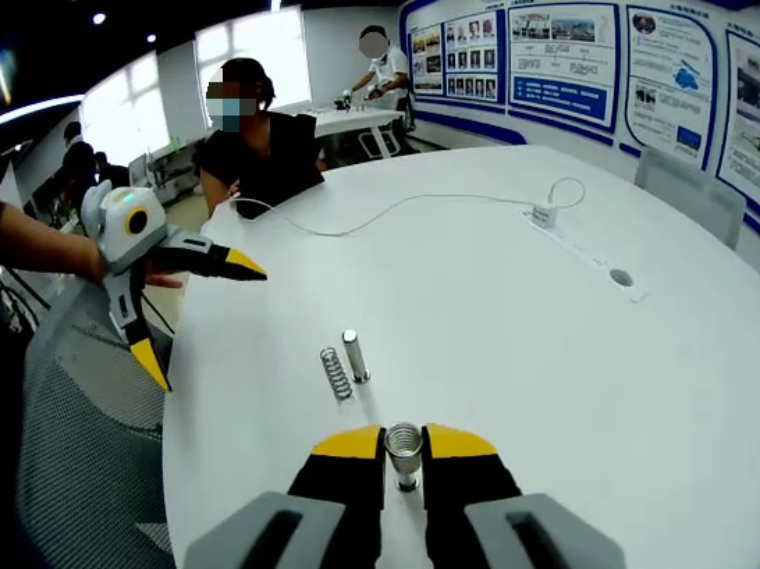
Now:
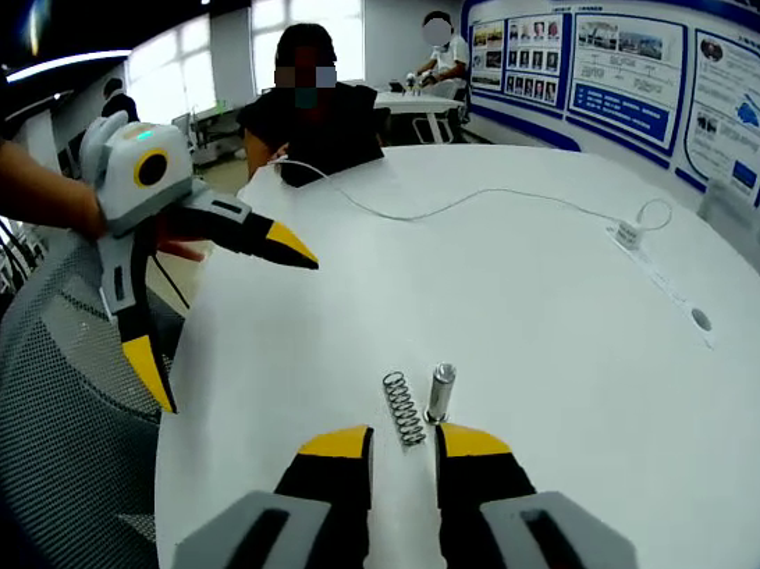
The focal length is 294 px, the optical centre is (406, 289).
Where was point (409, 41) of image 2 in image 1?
[352, 55]
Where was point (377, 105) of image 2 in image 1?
[320, 129]
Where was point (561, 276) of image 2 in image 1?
[470, 260]
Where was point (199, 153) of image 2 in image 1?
[160, 193]
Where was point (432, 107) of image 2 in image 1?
[375, 121]
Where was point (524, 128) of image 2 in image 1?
[468, 127]
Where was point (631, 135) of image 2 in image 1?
[572, 119]
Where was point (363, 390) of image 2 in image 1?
[309, 364]
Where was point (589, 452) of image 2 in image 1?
[491, 394]
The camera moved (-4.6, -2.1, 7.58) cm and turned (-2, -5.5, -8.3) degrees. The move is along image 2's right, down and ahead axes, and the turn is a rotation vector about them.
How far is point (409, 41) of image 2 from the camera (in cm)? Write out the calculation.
Match in image 1: (352, 55)
Lens distortion: too large to triangulate
Estimated depth: about 318.5 cm
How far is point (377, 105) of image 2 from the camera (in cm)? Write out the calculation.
Match in image 1: (320, 129)
Lens distortion: too large to triangulate
Estimated depth: about 171.5 cm
